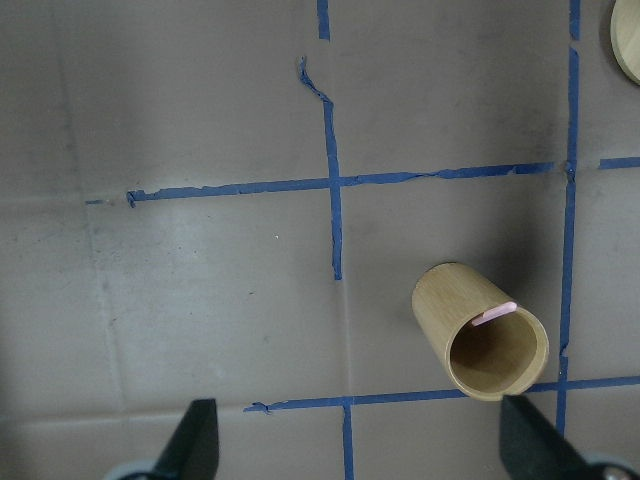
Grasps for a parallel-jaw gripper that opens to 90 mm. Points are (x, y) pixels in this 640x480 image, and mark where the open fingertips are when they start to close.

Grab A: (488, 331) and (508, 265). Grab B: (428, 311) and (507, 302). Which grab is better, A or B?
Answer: A

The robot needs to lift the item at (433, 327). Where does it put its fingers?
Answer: [[434, 364], [514, 292]]

